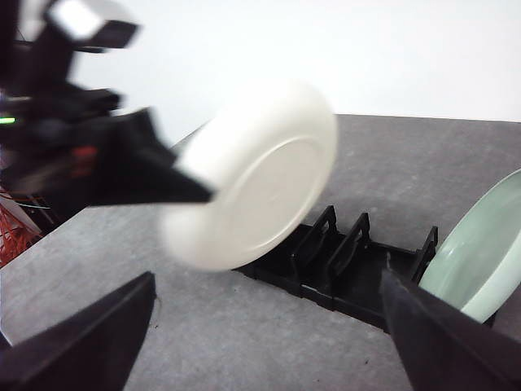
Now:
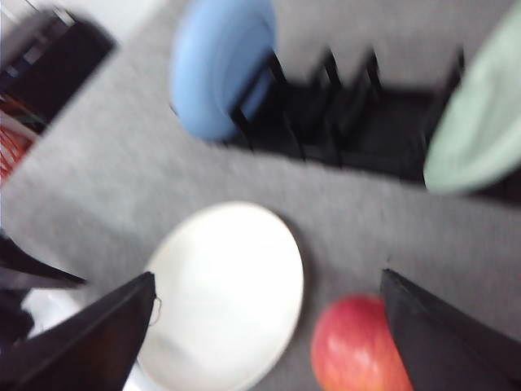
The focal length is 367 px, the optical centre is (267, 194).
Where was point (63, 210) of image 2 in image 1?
[59, 302]
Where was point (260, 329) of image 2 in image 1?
out of view
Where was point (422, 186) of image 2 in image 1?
hidden
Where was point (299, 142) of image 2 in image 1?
[299, 277]
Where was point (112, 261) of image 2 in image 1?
hidden
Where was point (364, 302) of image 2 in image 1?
out of view
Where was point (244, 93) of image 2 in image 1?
hidden
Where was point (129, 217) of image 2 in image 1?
hidden
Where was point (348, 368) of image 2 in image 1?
out of view
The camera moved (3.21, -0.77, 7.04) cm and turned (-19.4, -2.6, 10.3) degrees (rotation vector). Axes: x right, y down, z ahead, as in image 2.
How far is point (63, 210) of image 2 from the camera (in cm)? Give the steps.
Match in image 1: (59, 302)
Lens distortion: small
Corrected for the turn = (59, 302) rotated by (19.4, 2.6, -10.3) degrees = (101, 205)
Shift in x = 101 - 63 = 38 px
Pixels from centre = 101 - 267 = -166 px
Depth = (focal length * move right - pixels from centre * move ahead) / shift = (367 * 3.21 - (-166) * 7.04) / 38 = (1178.07 - (-1168.64)) / 38 = 2346.71 / 38 = 61.8 cm
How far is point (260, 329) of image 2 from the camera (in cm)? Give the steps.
Match in image 1: out of view, so can't triangulate
Estimated depth ~ 35.4 cm
